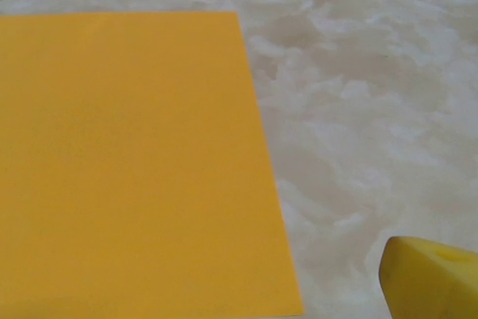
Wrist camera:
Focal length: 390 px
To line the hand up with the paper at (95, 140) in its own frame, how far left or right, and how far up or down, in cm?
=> left by 4.6 cm; down by 2.9 cm
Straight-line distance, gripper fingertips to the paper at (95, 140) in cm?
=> 11.8 cm
